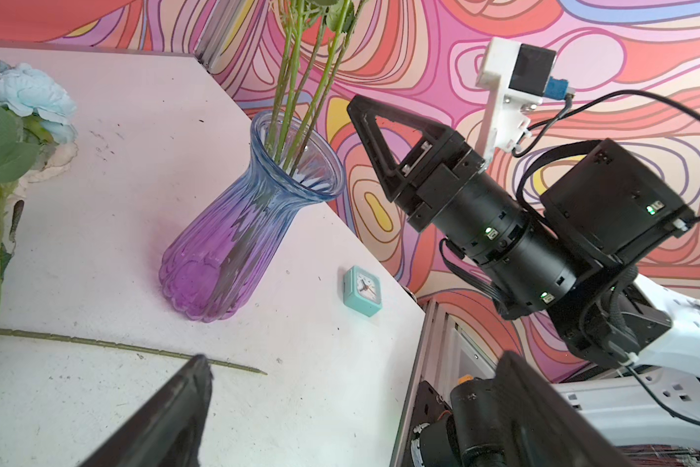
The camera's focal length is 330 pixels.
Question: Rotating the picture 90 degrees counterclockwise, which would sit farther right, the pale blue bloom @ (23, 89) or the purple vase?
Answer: the purple vase

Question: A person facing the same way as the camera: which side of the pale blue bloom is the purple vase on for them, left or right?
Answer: right

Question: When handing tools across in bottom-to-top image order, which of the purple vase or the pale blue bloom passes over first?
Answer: the purple vase

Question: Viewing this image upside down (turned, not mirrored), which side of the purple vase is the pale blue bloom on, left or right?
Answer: right

